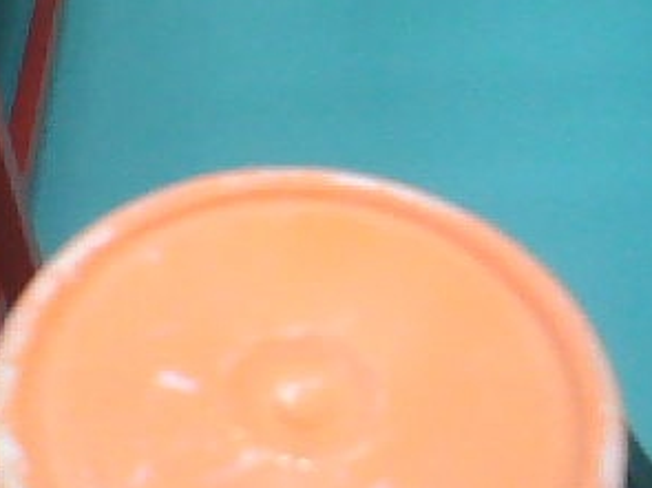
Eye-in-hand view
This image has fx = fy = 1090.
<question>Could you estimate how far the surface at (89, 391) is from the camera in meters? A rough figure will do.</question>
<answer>0.1</answer>
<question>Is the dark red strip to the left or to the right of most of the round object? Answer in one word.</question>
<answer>Left</answer>
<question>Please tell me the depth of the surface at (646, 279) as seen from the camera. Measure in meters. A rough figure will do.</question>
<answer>1.6</answer>
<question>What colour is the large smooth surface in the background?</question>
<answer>The background surface is teal.</answer>
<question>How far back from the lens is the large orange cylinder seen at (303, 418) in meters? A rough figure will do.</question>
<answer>0.1</answer>
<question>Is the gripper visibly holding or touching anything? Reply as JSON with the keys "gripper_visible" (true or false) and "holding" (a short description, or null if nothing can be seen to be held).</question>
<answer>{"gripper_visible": false, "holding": null}</answer>
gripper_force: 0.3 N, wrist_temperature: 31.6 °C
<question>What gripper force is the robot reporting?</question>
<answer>The reported gripper force is 0.3 N.</answer>
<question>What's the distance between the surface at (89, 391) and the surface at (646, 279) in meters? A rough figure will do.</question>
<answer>1.6</answer>
